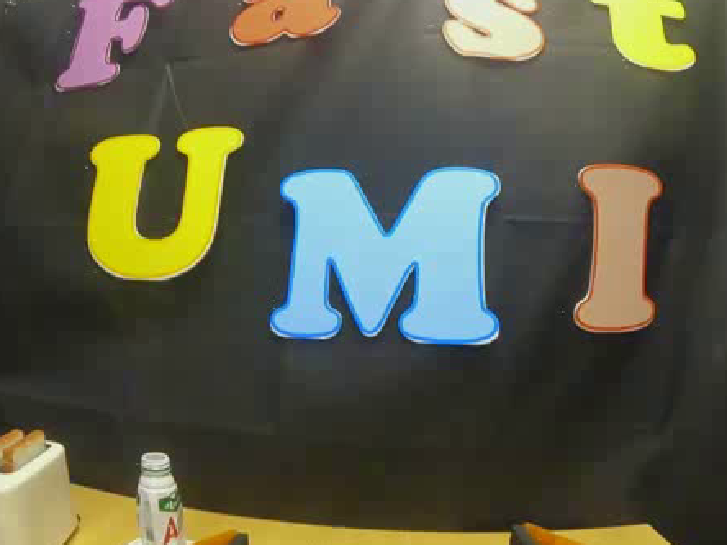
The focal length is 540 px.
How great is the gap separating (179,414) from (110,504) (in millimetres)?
245

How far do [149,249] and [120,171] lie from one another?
21.0cm

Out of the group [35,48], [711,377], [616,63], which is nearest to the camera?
[711,377]

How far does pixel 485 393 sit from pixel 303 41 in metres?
0.828

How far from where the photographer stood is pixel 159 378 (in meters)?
0.897

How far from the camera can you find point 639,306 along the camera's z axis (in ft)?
2.675

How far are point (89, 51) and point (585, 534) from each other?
5.129ft

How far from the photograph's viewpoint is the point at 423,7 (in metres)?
0.963

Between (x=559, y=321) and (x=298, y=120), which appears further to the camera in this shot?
(x=298, y=120)

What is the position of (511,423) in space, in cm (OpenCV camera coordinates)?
(24.0, 27.5, 81.2)

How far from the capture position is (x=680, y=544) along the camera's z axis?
739 millimetres

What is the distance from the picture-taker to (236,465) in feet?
2.799

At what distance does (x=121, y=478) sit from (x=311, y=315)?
52.4 cm

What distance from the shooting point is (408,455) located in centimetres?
82.1

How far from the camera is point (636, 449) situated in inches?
30.78

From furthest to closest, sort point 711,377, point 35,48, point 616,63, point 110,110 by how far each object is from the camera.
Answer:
1. point 35,48
2. point 110,110
3. point 616,63
4. point 711,377

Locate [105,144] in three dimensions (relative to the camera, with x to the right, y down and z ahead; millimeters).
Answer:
(-531, -316, 999)

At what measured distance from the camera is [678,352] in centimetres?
79.5

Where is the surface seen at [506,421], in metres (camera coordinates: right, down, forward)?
(0.232, 0.272, 0.813)

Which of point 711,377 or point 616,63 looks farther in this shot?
point 616,63

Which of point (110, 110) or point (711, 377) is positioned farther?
point (110, 110)

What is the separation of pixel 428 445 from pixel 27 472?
615 millimetres

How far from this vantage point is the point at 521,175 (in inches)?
34.33
